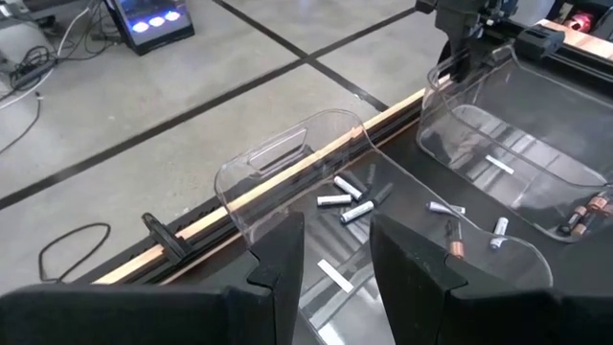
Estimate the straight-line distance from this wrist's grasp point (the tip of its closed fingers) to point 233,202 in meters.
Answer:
0.219

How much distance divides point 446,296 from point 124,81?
251.9 centimetres

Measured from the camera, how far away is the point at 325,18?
266.8cm

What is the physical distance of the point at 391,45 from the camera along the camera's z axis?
2357 millimetres

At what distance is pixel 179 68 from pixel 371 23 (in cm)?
158.0

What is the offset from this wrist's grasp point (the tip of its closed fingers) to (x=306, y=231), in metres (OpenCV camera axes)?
(-0.013, 0.048, 0.260)

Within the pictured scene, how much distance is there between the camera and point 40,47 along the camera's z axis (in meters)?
2.349

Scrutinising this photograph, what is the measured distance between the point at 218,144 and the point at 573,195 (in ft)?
5.108

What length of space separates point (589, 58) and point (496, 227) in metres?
0.464

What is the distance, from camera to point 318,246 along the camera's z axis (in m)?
0.357

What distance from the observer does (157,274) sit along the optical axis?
1.052 feet

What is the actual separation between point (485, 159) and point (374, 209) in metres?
0.187

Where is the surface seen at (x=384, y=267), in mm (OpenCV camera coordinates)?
(22, 27, 89)

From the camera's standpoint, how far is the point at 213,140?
67.70 inches

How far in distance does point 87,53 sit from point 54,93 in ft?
1.636

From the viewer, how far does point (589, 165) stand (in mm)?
426

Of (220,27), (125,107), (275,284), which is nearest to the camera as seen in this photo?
(275,284)

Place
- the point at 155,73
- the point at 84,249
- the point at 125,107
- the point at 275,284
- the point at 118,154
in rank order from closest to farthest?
1. the point at 275,284
2. the point at 84,249
3. the point at 118,154
4. the point at 125,107
5. the point at 155,73

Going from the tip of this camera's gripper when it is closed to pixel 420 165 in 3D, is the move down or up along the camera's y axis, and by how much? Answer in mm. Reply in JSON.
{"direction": "up", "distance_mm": 33}

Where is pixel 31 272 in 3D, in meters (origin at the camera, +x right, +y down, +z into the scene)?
(-1.132, 0.397, 1.249)

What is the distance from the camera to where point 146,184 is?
152.6 centimetres

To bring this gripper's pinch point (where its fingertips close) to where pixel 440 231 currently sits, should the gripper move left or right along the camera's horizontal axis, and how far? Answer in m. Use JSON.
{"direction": "right", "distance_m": 0.144}

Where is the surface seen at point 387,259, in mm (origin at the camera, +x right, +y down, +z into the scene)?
(22, 24, 87)

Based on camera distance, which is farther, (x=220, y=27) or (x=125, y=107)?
(x=220, y=27)

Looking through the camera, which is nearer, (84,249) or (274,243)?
(274,243)

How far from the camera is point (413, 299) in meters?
0.072

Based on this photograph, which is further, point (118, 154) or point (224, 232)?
point (118, 154)
